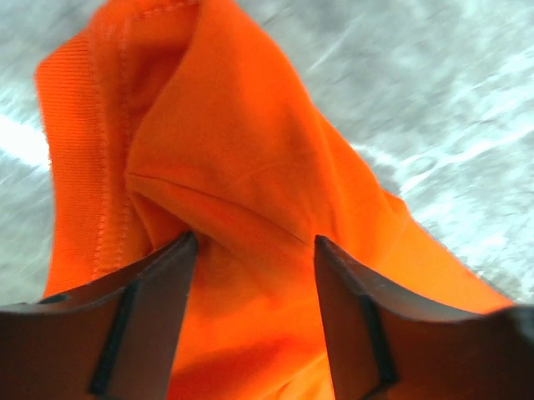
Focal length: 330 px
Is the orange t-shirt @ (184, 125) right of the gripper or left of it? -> left
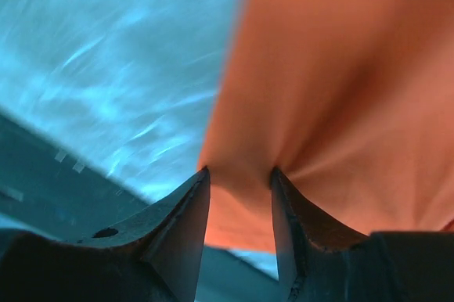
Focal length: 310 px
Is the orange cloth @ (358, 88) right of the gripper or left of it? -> right
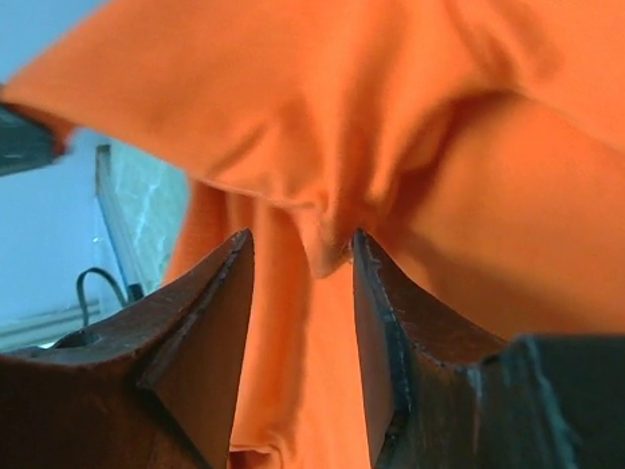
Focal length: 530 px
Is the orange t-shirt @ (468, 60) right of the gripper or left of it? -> right
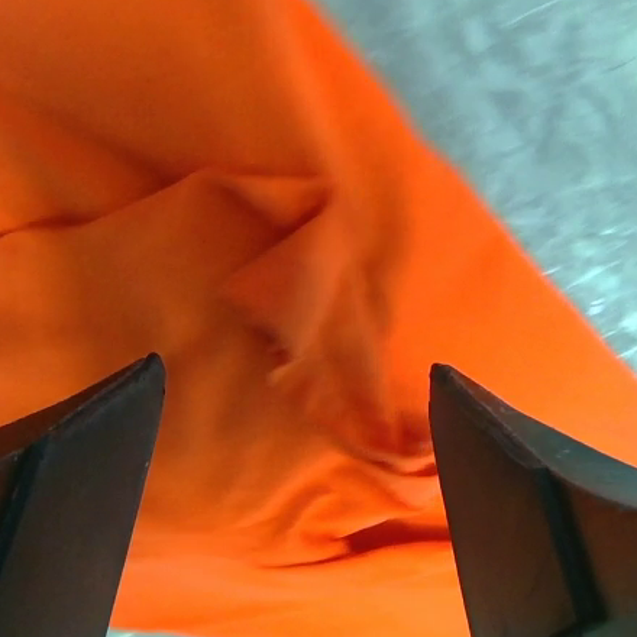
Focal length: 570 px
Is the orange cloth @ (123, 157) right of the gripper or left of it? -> left
